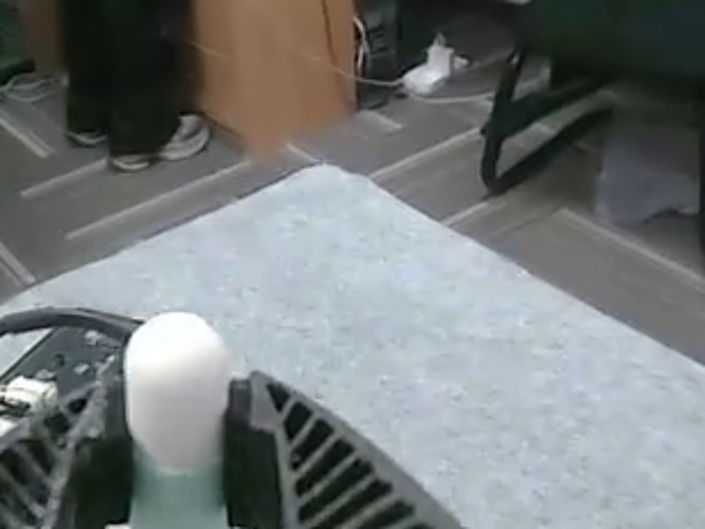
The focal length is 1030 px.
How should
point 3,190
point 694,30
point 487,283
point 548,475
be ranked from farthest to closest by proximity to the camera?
point 3,190 > point 694,30 > point 487,283 > point 548,475

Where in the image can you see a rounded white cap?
(179, 370)

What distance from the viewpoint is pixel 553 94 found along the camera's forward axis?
187.4 centimetres

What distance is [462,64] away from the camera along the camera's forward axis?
7.379 feet

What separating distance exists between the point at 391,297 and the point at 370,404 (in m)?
0.09

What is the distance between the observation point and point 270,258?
679mm

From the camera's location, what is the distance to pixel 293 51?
1954 mm

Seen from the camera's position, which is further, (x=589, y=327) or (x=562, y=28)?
(x=562, y=28)

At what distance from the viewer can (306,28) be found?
6.396ft

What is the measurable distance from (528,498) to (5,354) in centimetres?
31.1

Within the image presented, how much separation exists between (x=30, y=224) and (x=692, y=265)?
3.666 feet

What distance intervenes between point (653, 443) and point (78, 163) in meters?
1.63

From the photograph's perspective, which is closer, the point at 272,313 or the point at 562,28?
the point at 272,313

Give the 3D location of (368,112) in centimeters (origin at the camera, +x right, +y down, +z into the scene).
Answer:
(3.2, -30.7, 210.3)

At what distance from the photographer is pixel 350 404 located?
575 millimetres

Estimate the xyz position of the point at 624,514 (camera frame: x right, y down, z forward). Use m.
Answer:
(0.128, 0.119, 0.519)

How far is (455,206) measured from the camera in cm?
184.0

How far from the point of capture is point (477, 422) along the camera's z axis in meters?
0.56
